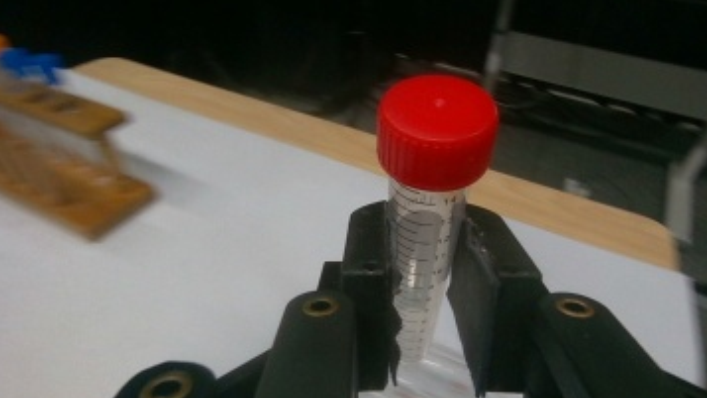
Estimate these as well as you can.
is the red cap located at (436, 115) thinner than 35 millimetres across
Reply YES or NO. YES
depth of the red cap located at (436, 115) around 5.9 centimetres
